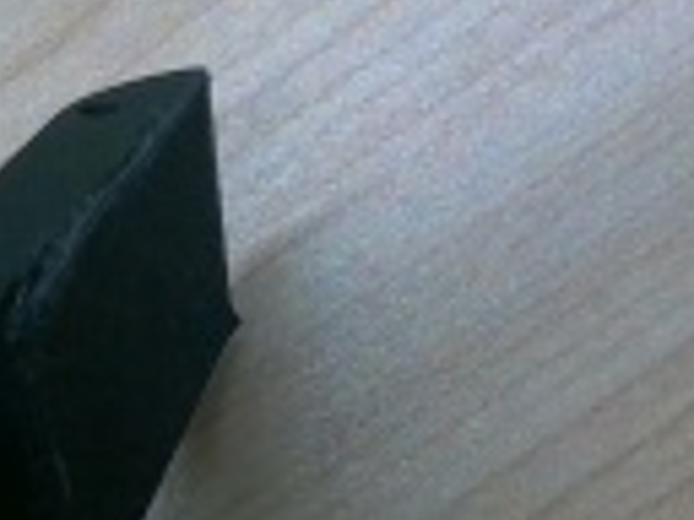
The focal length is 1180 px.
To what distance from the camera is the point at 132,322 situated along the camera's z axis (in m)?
0.08

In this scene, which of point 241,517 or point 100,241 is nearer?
point 100,241

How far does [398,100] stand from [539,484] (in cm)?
3.9

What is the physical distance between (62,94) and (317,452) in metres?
0.04

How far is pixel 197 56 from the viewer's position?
11.7cm

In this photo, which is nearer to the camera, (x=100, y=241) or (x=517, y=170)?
(x=100, y=241)

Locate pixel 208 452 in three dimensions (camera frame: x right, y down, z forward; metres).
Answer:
(-0.011, 0.016, 0.102)

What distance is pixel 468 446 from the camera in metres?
0.10

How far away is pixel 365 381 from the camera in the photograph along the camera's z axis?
10.3cm

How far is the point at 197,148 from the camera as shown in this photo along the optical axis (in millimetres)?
87

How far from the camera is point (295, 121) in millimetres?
113

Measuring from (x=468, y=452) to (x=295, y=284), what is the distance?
22 millimetres

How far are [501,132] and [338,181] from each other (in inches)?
0.62

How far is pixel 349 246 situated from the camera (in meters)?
0.11

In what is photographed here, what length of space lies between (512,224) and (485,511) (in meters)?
0.03

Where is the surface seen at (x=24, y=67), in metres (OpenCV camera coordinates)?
(-0.031, -0.019, 0.120)

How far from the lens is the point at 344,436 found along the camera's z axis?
0.332ft

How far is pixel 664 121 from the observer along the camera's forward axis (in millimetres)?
108

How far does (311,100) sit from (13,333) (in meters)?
0.05

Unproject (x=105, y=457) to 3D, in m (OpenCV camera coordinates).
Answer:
(-0.014, 0.012, 0.075)
